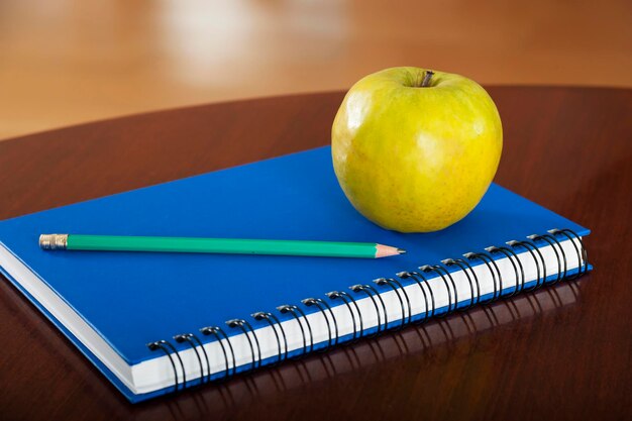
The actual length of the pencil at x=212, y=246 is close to 18 centimeters.
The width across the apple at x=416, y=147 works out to 8 centimeters.
